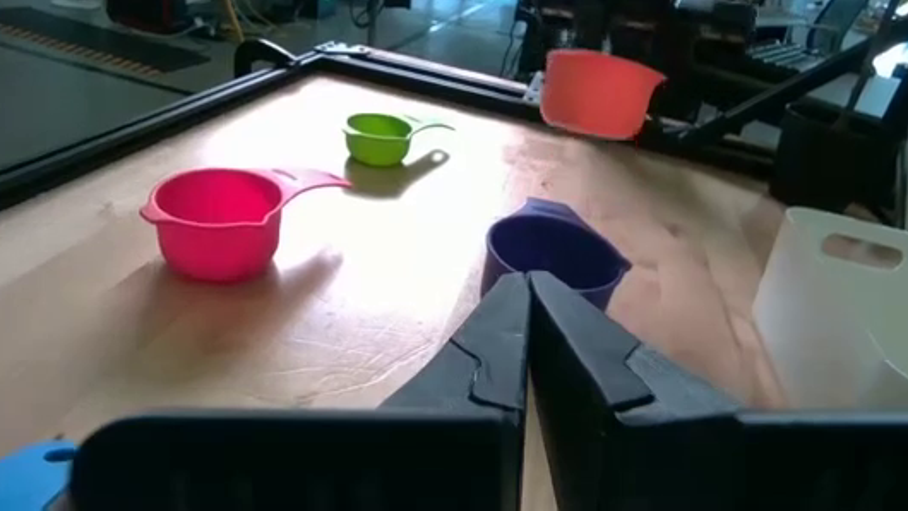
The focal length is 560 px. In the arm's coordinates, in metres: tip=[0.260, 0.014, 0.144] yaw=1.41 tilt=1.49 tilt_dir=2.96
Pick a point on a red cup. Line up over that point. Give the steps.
Red cup: at (215, 208)
Where the gripper would land: below the picture
Offset right in the picture ≈ -0.164 m
Offset up in the picture ≈ 0.238 m
Picture right, in the arm's axes = (cos(yaw), sin(yaw)) = (cos(1.41), sin(1.41)) = (0.160, 0.987)
Picture up, in the arm's axes = (-sin(yaw), cos(yaw)) = (-0.987, 0.160)
Move = offset right · picture right + offset up · picture up = -0.164 · (0.160, 0.987) + 0.238 · (-0.987, 0.160) = (-0.261, -0.124) m
New position = tip + move = (0.260, 0.014) + (-0.261, -0.124) = (-0.001, -0.110) m
Length of the move = √((-0.261)² + (-0.124)²) = 0.289 m
Lined up to begin with (within 0.02 m)? 0.289 ≥ 0.02, so no
